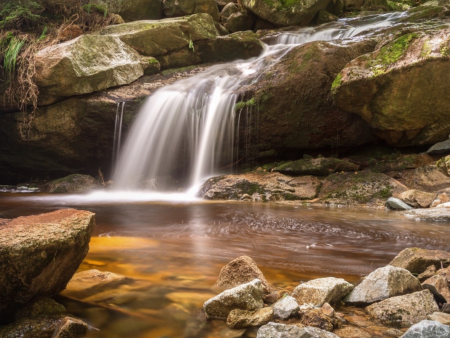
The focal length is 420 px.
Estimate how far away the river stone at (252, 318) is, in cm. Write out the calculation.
Endpoints: (226, 319), (273, 315)
True span ≈ 27.3 cm
Apparent span = √((273 − 226)² + (319 − 315)²) = 47 px
Distance = focal length × true span / apparent span = 420 × 27.3 / 47 = 244.0 cm
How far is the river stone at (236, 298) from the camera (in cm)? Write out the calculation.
Endpoints: (205, 312), (262, 290)
True span ≈ 37.3 cm
Apparent span = √((262 − 205)² + (312 − 290)²) = 61 px
Distance = focal length × true span / apparent span = 420 × 37.3 / 61 = 256.8 cm
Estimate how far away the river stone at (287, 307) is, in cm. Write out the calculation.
Endpoints: (273, 314), (298, 304)
True span ≈ 15.7 cm
Apparent span = √((298 − 273)² + (314 − 304)²) = 27 px
Distance = focal length × true span / apparent span = 420 × 15.7 / 27 = 244.2 cm
